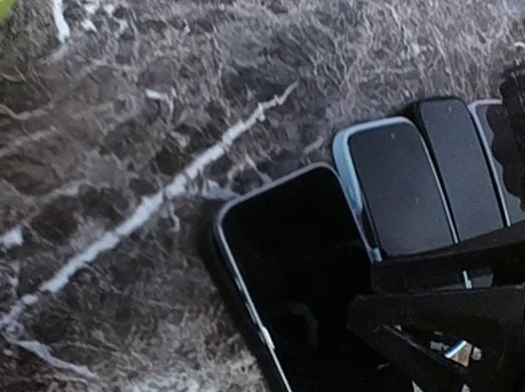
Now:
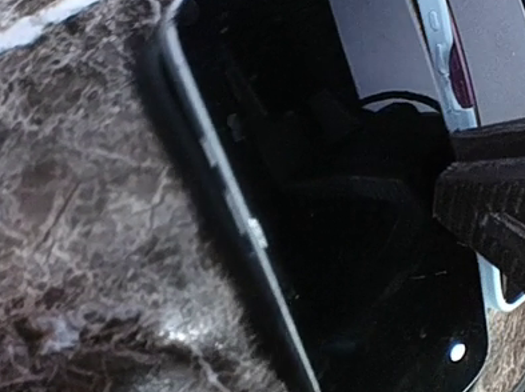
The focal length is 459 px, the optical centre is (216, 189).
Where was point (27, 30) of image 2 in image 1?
[111, 239]
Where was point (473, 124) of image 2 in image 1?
[379, 258]
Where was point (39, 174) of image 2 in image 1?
[123, 315]
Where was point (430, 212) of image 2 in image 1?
[342, 320]
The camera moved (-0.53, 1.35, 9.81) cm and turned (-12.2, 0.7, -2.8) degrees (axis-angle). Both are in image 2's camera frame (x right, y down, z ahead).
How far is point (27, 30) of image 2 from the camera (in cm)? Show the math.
In image 1: (111, 239)
Lens distortion: too large to triangulate
Depth ≈ 9.0 cm
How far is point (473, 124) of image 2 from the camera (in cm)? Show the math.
In image 1: (379, 258)
Lens distortion: too large to triangulate
Depth ≈ 14.1 cm
